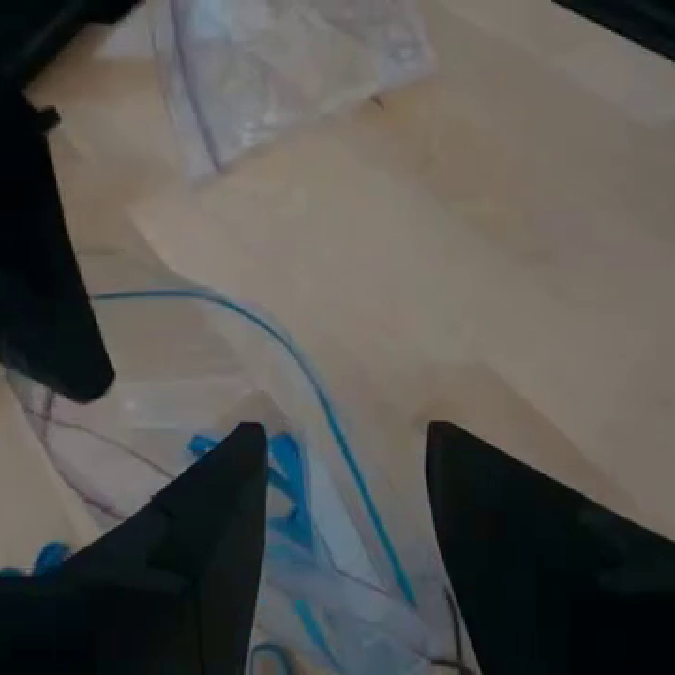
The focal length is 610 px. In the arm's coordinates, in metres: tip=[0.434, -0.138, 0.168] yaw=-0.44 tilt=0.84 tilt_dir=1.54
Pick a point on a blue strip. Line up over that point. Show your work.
Blue strip: pixel (197, 293)
Spot straight below the gripper: (492, 533)
Error right in the image: about -0.144 m
Error up in the image: about 0.136 m
Image right, in the arm's axes = (cos(yaw), sin(yaw)) = (cos(-0.44), sin(-0.44)) = (0.905, -0.426)
Image up, in the arm's axes = (-sin(yaw), cos(yaw)) = (0.426, 0.905)
Move = error right * image right + error up * image up = -0.144 * (0.905, -0.426) + 0.136 * (0.426, 0.905) = (-0.072, 0.184) m
Goal = tip + move = (0.434, -0.138) + (-0.072, 0.184) = (0.362, 0.046) m
Length of the move = sqrt((-0.072)^2 + 0.184^2) = 0.198 m
Already lined up (within 0.02 m)? 0.198 >= 0.02, so no
